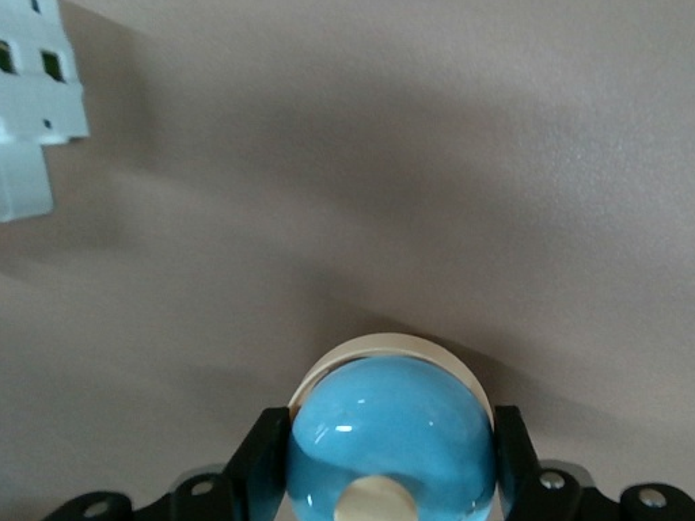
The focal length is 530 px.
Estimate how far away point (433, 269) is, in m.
0.16
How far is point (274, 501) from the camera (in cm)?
13.6
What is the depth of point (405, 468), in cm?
12.5
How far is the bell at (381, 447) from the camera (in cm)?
13.8
